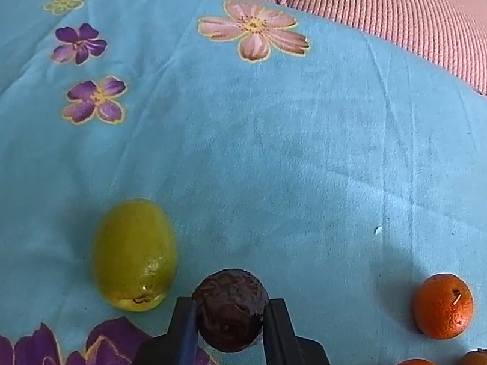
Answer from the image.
How much is the width of the yellow-green fruit @ <132, 254>? (Unit: centimetres) Format: JSON
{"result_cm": 3.7}
Camera distance of the dark wrinkled fruit @ <229, 309>? (Unit: centimetres) Format: JSON
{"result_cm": 12.9}
